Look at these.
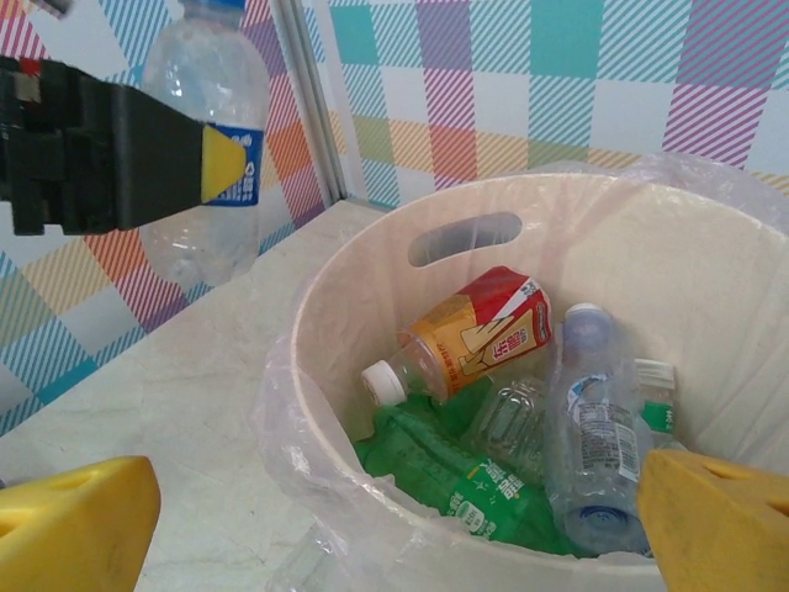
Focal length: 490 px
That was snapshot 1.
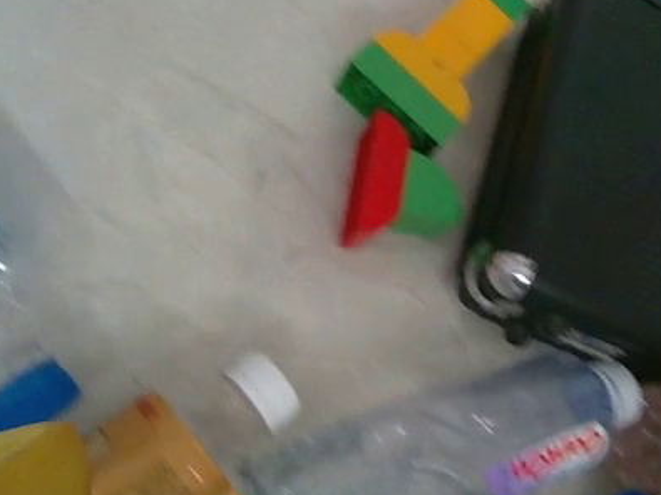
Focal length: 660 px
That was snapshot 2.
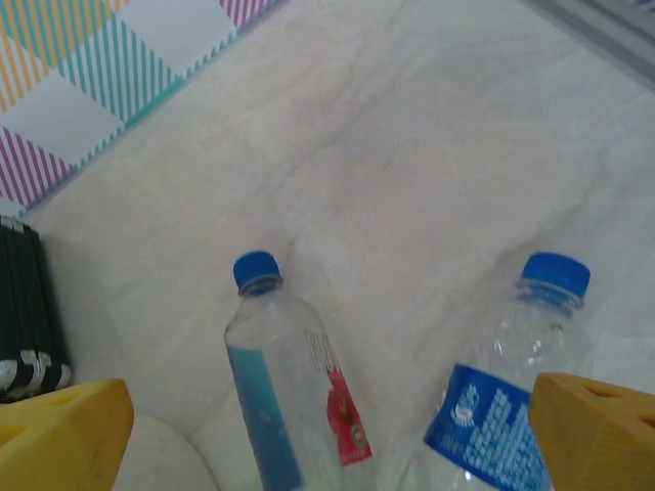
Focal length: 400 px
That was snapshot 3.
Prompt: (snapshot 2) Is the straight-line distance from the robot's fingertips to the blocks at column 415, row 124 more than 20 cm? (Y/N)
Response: Y.

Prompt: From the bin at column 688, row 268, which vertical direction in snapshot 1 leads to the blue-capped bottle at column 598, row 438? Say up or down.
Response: Down.

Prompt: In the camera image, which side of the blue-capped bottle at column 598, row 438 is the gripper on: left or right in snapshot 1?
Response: Left.

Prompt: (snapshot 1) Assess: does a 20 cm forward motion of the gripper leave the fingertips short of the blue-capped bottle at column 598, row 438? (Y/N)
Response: N.

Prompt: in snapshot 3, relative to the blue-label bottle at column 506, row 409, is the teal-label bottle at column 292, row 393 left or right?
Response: Left.

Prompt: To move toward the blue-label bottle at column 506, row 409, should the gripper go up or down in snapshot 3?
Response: Down.

